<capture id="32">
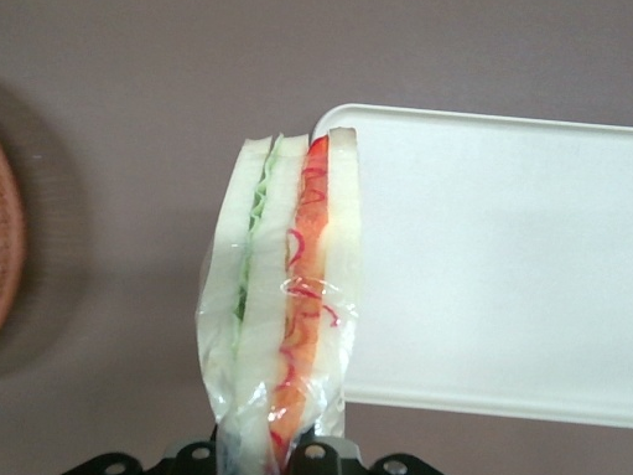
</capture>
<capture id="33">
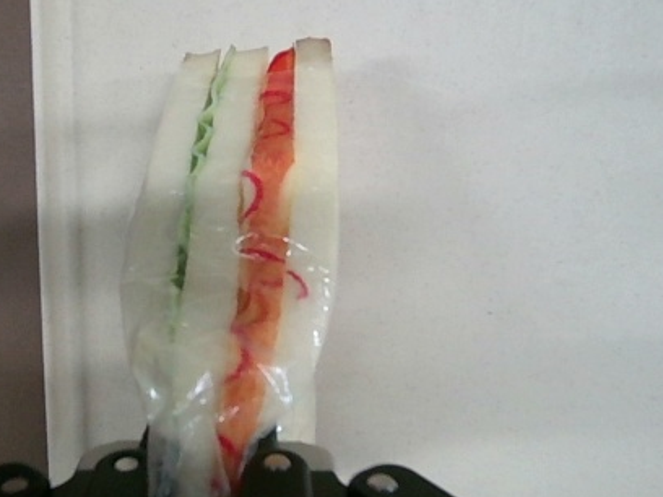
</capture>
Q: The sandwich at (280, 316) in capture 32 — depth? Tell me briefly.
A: Around 0.144 meters.
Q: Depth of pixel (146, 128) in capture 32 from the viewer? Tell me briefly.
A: Roughly 0.431 meters.
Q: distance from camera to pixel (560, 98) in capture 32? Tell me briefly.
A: 0.419 meters.
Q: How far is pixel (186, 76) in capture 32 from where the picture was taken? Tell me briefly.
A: Around 0.427 meters.
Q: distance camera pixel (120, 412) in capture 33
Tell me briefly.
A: Maybe 0.237 meters.
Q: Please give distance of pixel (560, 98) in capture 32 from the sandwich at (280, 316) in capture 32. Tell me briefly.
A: Looks like 0.379 meters.
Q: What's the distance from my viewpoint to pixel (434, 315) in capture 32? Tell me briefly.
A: It's roughly 0.436 meters from the lens.
